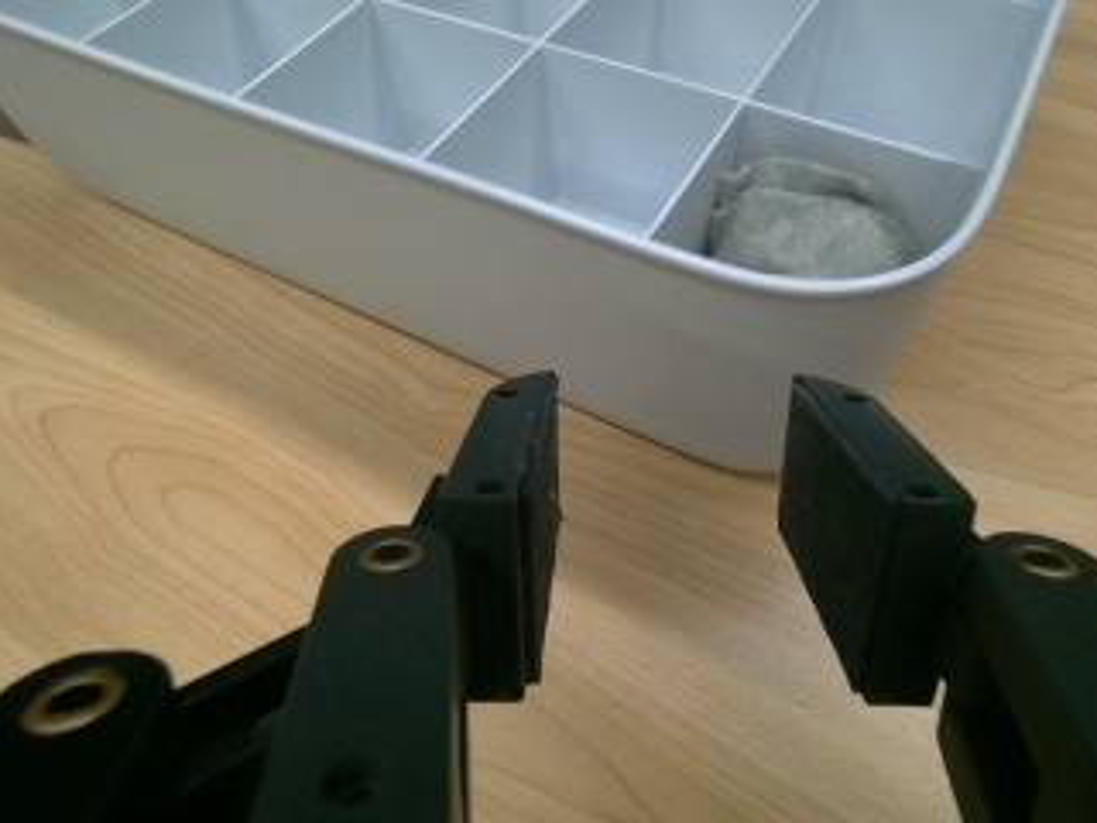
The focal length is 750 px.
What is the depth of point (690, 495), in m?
0.19
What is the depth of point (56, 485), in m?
0.20
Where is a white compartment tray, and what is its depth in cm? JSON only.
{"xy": [409, 186], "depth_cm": 14.9}
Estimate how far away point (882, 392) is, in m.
0.21
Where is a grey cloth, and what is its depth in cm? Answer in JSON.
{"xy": [807, 221], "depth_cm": 18.6}
